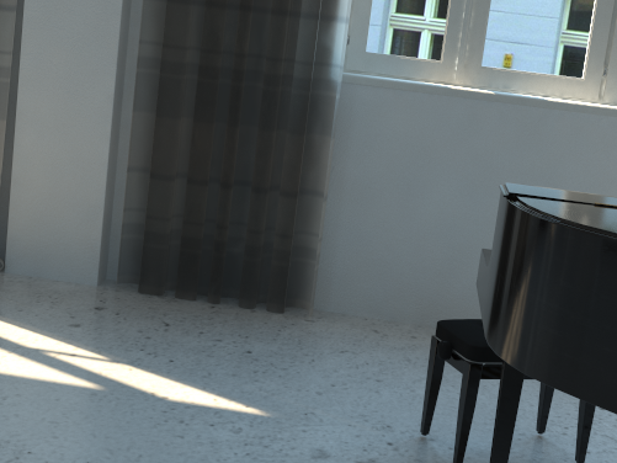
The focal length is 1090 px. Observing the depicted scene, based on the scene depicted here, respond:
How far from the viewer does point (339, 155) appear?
414 cm

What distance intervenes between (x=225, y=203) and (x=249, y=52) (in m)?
0.58

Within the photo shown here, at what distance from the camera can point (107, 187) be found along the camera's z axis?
4165 millimetres

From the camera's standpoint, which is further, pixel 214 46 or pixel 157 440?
pixel 214 46

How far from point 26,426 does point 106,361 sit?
582mm

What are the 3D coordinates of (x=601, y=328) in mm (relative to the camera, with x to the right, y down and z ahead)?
(499, 164, 1870)

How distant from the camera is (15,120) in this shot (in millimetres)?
4260

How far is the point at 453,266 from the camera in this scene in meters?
4.17

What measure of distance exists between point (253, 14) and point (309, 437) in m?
1.76

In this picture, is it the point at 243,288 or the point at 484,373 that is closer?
the point at 484,373

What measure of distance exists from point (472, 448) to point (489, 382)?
0.62 meters

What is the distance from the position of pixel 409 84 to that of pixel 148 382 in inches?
60.6

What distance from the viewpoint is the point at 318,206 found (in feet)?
13.7

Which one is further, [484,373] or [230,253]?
[230,253]

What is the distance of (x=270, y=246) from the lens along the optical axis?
422 centimetres

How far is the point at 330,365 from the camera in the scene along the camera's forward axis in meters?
3.61

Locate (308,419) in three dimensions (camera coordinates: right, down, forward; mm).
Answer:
(0, 531, 3105)

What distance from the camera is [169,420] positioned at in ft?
9.74

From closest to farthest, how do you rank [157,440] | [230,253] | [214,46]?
[157,440] → [214,46] → [230,253]

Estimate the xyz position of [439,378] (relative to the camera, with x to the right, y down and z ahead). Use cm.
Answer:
(36, 41, 303)

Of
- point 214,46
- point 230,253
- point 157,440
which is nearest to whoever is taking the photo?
point 157,440

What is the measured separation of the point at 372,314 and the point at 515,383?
1.88 m

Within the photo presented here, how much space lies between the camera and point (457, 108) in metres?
4.06
